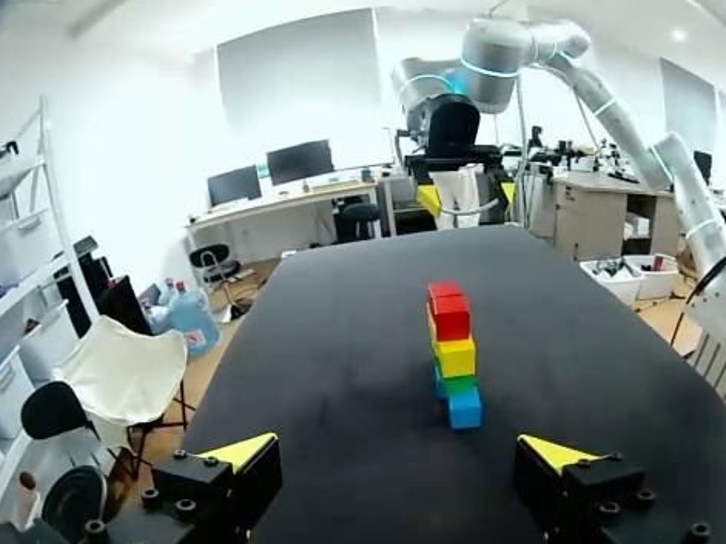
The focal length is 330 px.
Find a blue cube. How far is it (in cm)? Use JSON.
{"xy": [464, 406], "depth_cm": 30.1}
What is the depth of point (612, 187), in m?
1.719
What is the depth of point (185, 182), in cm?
247.5
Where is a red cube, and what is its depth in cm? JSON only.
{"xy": [450, 310], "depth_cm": 28.2}
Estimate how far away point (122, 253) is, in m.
1.706
